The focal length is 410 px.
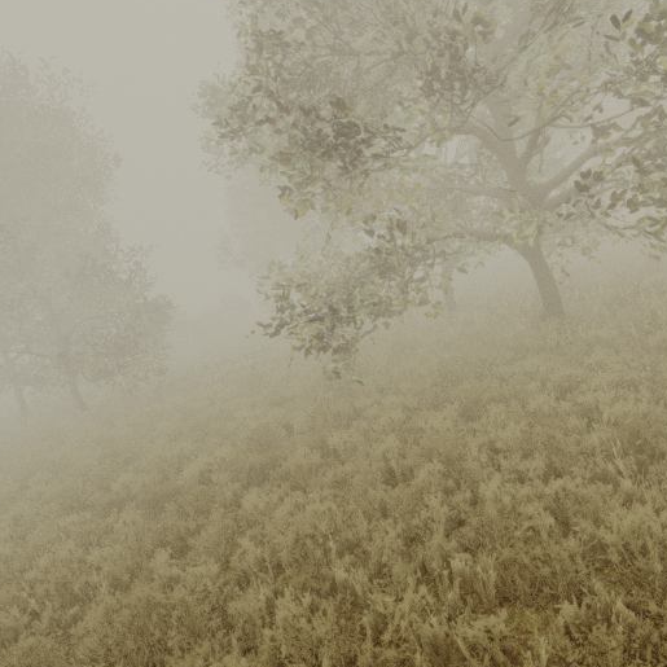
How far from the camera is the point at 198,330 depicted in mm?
33637

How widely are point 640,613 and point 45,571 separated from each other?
7.64 m

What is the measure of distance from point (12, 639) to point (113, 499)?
2.80m

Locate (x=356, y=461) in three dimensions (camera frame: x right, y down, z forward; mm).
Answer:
(366, 2014, 6498)

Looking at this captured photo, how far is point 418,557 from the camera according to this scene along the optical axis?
4.30m

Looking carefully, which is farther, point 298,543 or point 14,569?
point 14,569

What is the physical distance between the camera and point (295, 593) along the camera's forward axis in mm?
4137

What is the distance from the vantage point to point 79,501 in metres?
8.58

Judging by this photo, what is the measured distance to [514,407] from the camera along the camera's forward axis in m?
6.23

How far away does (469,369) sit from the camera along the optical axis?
922cm

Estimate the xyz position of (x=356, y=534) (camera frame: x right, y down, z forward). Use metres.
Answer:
(0.28, 2.45, 5.06)

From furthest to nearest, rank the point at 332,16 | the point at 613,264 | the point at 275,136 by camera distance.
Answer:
the point at 613,264 > the point at 275,136 > the point at 332,16

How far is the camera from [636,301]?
9.18 m

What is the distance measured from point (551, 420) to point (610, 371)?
1442 mm

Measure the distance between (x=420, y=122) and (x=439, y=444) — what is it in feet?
42.2

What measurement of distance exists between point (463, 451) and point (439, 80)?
5.47 meters

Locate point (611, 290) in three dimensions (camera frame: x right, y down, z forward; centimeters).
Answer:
(758, -116, 1133)

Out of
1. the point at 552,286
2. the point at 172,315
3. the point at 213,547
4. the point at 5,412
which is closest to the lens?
the point at 213,547

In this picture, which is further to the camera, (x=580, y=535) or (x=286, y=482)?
(x=286, y=482)

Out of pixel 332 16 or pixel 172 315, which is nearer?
pixel 332 16

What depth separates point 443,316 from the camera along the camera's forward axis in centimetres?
1586

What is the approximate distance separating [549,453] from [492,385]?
2.58m

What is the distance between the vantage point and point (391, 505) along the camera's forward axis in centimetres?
535
